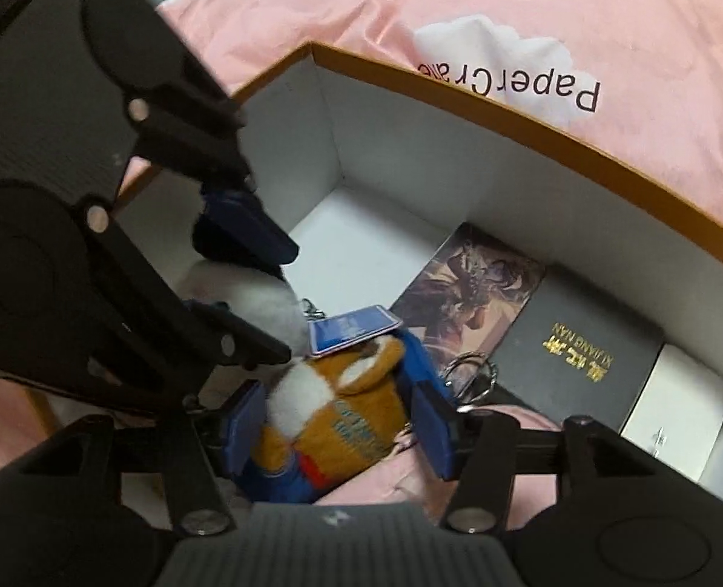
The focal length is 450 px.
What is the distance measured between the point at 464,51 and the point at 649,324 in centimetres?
22.9

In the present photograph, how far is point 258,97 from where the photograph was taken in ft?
0.677

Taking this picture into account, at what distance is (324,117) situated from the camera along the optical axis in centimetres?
24.9

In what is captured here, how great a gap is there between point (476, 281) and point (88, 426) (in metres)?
0.194

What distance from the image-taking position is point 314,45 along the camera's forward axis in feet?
0.679

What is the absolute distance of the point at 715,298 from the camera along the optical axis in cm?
14.8

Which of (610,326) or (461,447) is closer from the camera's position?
(461,447)

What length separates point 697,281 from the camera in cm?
15.1

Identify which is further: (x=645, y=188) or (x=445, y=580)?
(x=645, y=188)

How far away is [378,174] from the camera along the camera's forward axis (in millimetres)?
268

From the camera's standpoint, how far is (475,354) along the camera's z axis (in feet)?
0.685

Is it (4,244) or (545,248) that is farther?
(545,248)

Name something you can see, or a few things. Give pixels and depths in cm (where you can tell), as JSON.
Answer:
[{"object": "white box", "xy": [674, 408], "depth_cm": 17.4}, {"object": "orange plush keychain", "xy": [341, 402]}, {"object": "picture card", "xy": [468, 287], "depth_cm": 22.7}, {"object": "white plush toy", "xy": [257, 293]}]

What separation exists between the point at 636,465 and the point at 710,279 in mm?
126

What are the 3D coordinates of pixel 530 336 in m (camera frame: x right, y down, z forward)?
(0.080, 0.020, 0.202)

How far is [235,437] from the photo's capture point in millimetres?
94

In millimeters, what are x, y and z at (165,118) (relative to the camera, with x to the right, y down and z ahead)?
(-57, -51, 115)

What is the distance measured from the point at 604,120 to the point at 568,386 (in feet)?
0.550
